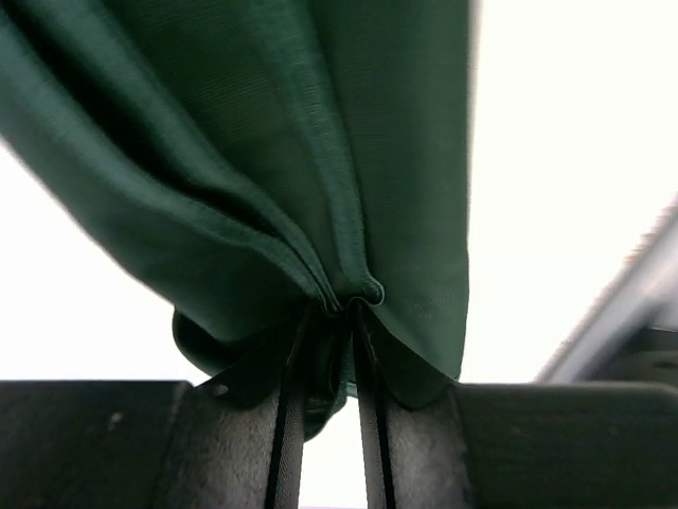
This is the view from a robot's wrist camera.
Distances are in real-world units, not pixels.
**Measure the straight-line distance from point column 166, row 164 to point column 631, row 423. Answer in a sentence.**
The direct distance between point column 166, row 164 and point column 631, row 423 works out to 10.7 cm.

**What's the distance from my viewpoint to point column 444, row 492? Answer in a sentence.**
Point column 444, row 492 has a depth from the camera of 3.7 cm.

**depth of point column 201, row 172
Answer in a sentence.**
Measured from the camera, point column 201, row 172 is 10.8 cm away.

